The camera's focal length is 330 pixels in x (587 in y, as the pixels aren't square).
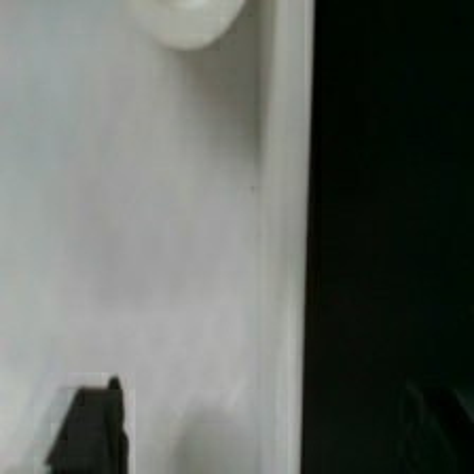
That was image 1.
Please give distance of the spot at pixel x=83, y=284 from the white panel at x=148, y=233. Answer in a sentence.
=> I'd say 0.8 inches.
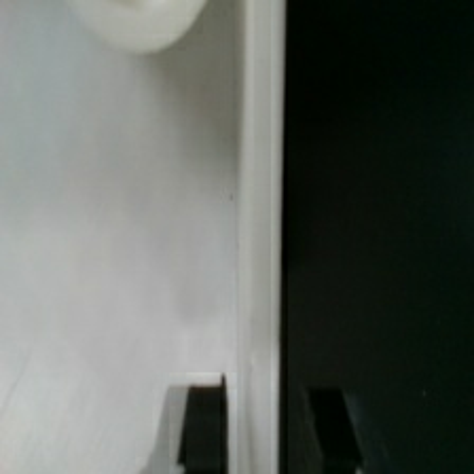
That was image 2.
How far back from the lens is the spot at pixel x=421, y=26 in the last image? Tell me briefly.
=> Depth: 3.7 inches.
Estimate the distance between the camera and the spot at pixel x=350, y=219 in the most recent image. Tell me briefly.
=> About 4.1 inches from the camera.
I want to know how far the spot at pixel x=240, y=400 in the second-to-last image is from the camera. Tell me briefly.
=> Looks like 4.4 inches.
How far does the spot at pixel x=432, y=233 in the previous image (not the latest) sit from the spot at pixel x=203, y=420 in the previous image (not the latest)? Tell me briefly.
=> Somewhere around 3.3 inches.
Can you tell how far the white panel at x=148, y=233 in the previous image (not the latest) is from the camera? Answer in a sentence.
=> That's 3.8 inches.
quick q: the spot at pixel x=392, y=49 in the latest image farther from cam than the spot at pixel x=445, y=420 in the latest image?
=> no
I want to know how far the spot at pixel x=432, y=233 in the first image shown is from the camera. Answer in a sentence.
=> The camera is 4.4 inches from the spot at pixel x=432, y=233 in the first image shown.
